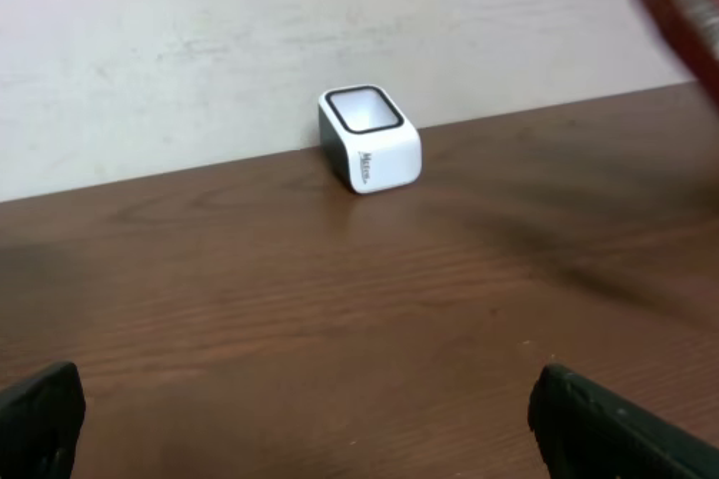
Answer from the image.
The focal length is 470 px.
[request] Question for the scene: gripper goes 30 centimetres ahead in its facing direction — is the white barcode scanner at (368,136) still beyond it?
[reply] Yes.
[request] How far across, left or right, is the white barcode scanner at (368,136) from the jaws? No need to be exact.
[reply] 3 inches right.
